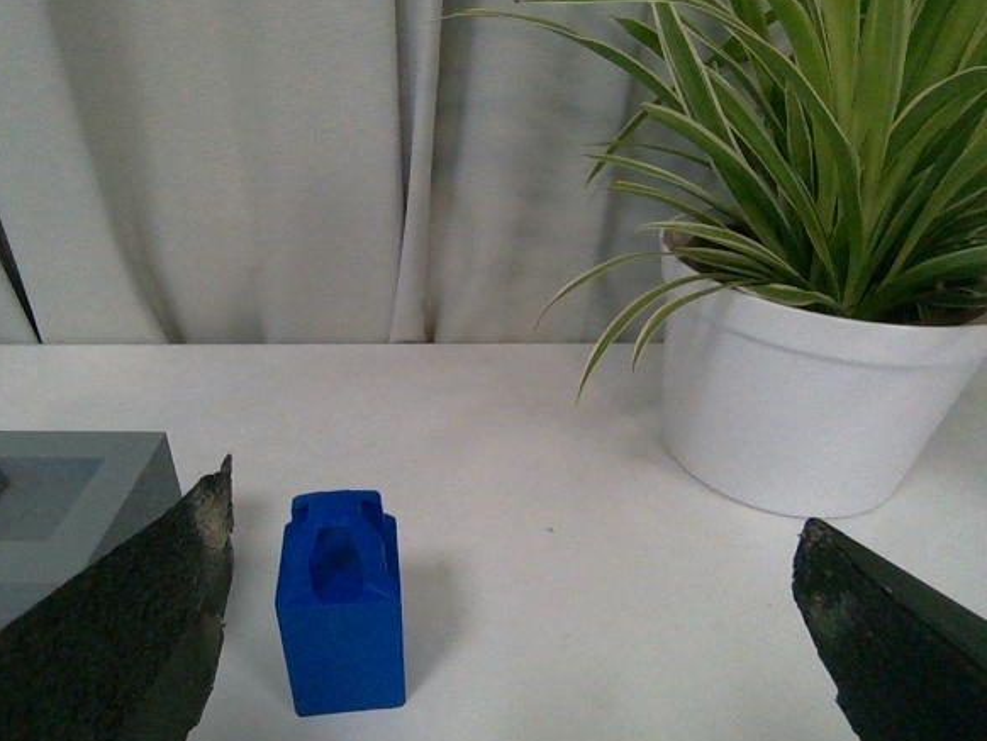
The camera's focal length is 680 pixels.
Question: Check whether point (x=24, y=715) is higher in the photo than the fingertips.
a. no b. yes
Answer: a

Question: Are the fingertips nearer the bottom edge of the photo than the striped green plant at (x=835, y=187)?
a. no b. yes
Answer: b

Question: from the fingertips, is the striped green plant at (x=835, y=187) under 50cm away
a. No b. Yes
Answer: b

